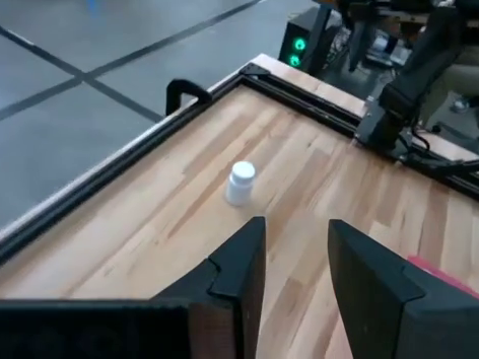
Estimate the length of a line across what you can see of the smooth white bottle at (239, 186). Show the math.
True size ≈ 7.9 cm
Opposite edges: (235, 206), (245, 161)
Apparent size = √((245 - 235)² + (206 - 161)²) = 46 px
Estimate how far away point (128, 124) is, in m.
1.815
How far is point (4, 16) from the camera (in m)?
2.244
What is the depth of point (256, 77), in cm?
81.5
